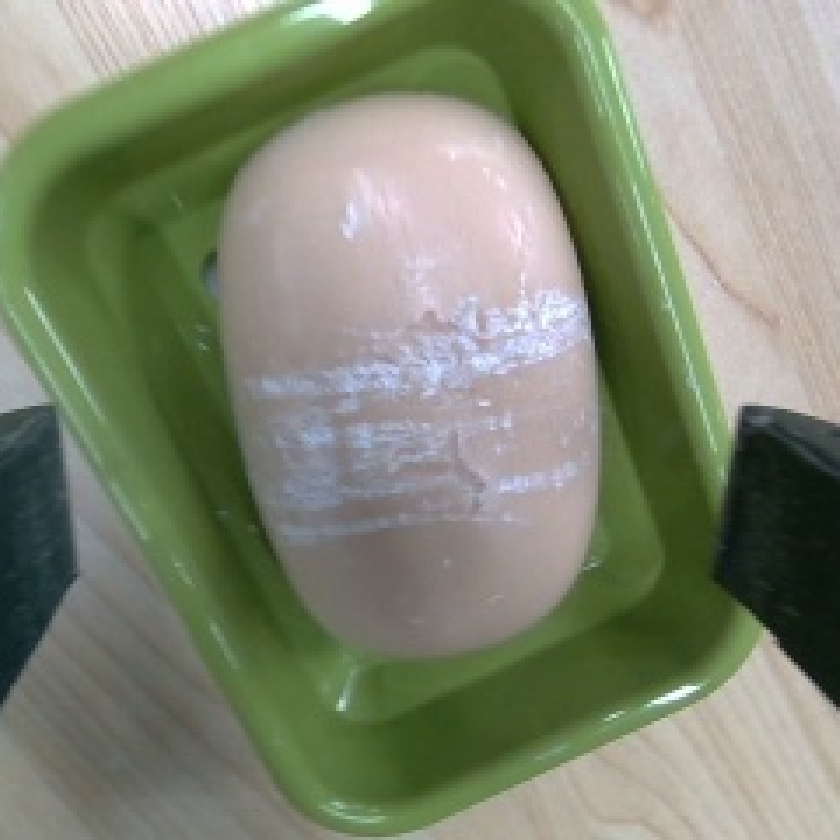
Prompt: Using the wrist camera's axes, express the position of the pinkish-tan soap bar at x=411, y=351 relative to the green soap dish at x=393, y=740 as left/right, up/down and forward/back distances.
a: 0.0 cm right, then 7.2 cm up, then 3.9 cm back b: 0.0 cm right, then 7.2 cm down, then 3.9 cm back
Response: a

Prompt: With an aperture of 9 cm, is the gripper too narrow for the pinkish-tan soap bar?
a: No b: Yes
Response: a

